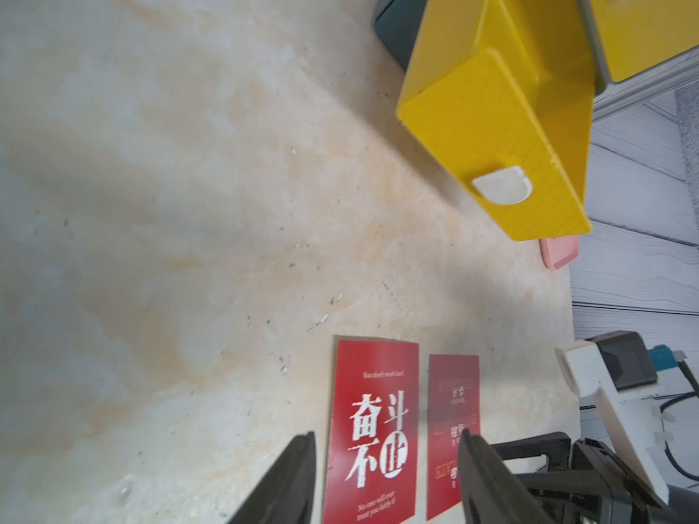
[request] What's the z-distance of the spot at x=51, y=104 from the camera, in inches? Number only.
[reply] 5.6
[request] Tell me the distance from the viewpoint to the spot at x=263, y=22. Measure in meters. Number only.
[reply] 0.214
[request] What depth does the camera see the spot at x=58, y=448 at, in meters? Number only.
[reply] 0.127
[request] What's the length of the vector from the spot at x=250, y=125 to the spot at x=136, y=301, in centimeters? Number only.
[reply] 11.7
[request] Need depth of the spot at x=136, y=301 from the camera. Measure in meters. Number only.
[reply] 0.149
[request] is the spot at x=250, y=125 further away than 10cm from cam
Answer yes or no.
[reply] Yes
